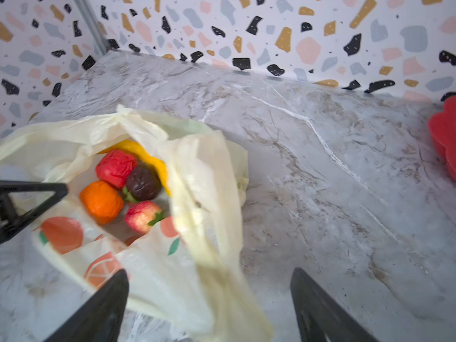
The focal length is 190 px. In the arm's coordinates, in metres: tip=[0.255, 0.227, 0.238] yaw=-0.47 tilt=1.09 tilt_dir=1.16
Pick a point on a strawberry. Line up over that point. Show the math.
Strawberry: at (143, 216)
Where the gripper would land: (228, 304)
Gap right in the image ≈ -0.128 m
Gap up in the image ≈ 0.107 m
Image right, in the arm's axes = (cos(yaw), sin(yaw)) = (cos(-0.47), sin(-0.47)) = (0.892, -0.453)
Image up, in the arm's axes = (-sin(yaw), cos(yaw)) = (0.453, 0.892)
Move = gap right × image right + gap up × image up = -0.128 × (0.892, -0.453) + 0.107 × (0.453, 0.892) = (-0.066, 0.153) m
Target = tip + move = (0.255, 0.227) + (-0.066, 0.153) = (0.189, 0.380) m
Distance to move = √((-0.066)² + 0.153²) = 0.167 m
Lined up already (within 0.02 m)? 0.167 ≥ 0.02, so no
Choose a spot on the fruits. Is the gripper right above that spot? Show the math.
Fruits: at (116, 167)
Where the gripper would land: (228, 304)
Gap right in the image ≈ -0.186 m
Gap up in the image ≈ 0.185 m
Image right, in the arm's axes = (cos(yaw), sin(yaw)) = (cos(-0.47), sin(-0.47)) = (0.892, -0.453)
Image up, in the arm's axes = (-sin(yaw), cos(yaw)) = (0.453, 0.892)
Move = gap right × image right + gap up × image up = -0.186 × (0.892, -0.453) + 0.185 × (0.453, 0.892) = (-0.082, 0.249) m
Target = tip + move = (0.255, 0.227) + (-0.082, 0.249) = (0.173, 0.476) m
Distance to move = √((-0.082)² + 0.249²) = 0.262 m
Lined up (within 0.02 m)? 0.262 ≥ 0.02, so no
